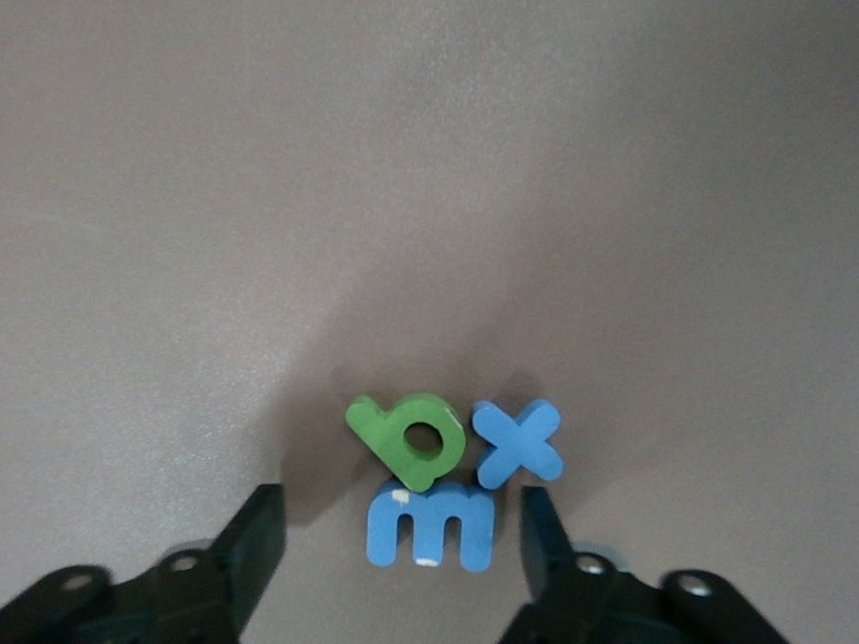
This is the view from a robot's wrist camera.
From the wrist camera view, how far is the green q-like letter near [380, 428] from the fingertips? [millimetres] 39
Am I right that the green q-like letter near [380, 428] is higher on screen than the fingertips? yes
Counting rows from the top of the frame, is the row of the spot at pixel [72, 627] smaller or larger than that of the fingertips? larger
